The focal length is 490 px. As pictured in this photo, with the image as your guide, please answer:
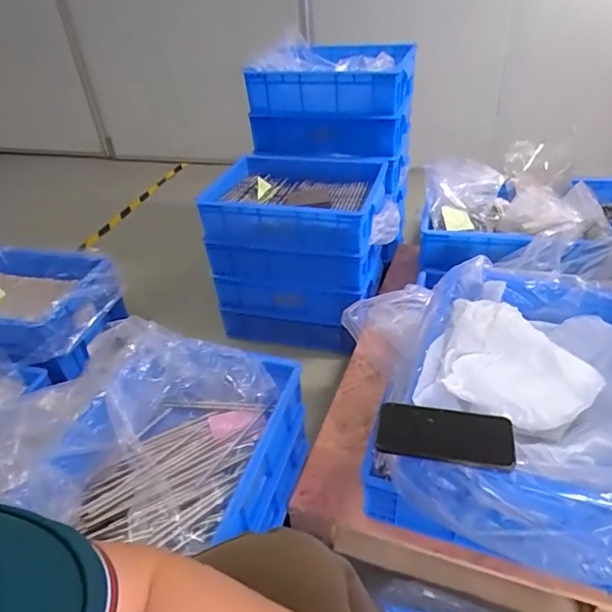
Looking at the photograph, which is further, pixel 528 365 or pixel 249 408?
pixel 249 408

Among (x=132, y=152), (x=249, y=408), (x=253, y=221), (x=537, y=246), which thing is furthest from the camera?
(x=132, y=152)

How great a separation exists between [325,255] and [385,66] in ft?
1.660

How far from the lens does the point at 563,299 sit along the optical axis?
2.654 ft

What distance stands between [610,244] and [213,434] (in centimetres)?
84.5

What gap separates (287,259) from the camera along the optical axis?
1.148m

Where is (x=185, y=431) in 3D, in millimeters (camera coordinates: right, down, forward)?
(-205, 214, 835)

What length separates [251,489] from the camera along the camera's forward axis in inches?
27.24

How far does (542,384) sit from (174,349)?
0.588m

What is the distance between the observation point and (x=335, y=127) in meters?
1.231

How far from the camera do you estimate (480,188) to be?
1103mm

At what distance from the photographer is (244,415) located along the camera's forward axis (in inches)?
33.43

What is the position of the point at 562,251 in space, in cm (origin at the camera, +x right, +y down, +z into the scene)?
(53.7, -11.4, 101.6)

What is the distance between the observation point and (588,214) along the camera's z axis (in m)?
1.097

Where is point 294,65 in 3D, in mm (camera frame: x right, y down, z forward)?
(-31, -650, 1325)

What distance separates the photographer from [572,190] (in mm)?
1160

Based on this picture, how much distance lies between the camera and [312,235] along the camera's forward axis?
1094mm

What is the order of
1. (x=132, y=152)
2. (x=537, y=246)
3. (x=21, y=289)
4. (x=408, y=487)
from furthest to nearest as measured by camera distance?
(x=132, y=152) > (x=21, y=289) > (x=537, y=246) > (x=408, y=487)

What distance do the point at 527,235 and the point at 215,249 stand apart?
0.729m

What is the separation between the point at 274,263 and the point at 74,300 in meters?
0.551

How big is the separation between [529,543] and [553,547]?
25 millimetres

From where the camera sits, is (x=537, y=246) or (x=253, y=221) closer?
(x=537, y=246)

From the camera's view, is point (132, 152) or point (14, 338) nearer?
point (14, 338)
